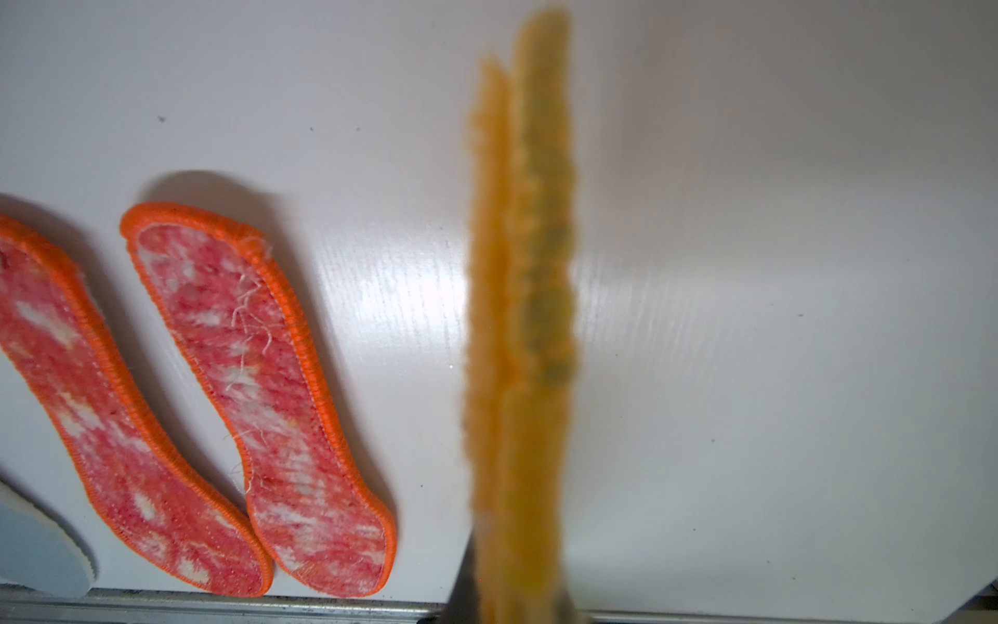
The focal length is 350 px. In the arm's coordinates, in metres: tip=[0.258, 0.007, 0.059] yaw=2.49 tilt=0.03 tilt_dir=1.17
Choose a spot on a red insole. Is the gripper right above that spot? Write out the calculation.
Red insole: at (213, 278)
Going straight down, the gripper lands at: (508, 369)
Error right in the image ~ -0.102 m
Error up in the image ~ 0.039 m
Image right, in the arm's axes = (cos(yaw), sin(yaw)) = (cos(2.49), sin(2.49)) = (-0.795, 0.606)
Image up, in the arm's axes = (-sin(yaw), cos(yaw)) = (-0.606, -0.795)
Move = error right * image right + error up * image up = -0.102 * (-0.795, 0.606) + 0.039 * (-0.606, -0.795) = (0.057, -0.093) m
Target = tip + move = (0.258, 0.007) + (0.057, -0.093) = (0.315, -0.086) m
Length of the move = sqrt(0.057**2 + (-0.093)**2) = 0.109 m
Lined up (within 0.02 m)? 0.109 >= 0.02, so no
